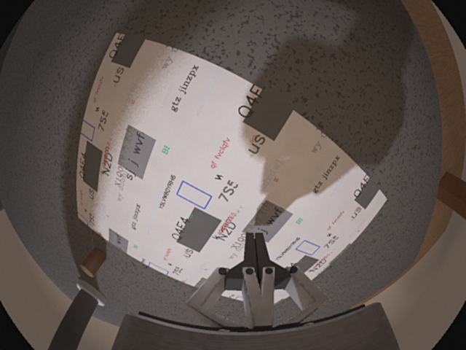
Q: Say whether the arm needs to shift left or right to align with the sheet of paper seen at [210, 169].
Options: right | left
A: left
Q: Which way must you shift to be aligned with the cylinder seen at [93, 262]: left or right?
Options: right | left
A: left
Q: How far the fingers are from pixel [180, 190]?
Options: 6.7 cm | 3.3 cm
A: 6.7 cm
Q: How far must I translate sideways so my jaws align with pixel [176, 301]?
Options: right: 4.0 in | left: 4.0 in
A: left: 4.0 in
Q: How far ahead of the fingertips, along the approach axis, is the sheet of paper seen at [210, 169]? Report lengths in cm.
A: 1.5 cm
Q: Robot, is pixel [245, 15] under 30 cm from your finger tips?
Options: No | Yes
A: Yes
